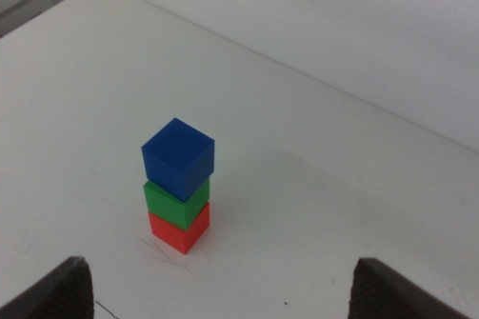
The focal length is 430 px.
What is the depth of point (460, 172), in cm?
56.8
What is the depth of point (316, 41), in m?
0.645
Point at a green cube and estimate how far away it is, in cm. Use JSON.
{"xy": [175, 210], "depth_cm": 44.0}
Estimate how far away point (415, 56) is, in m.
0.564
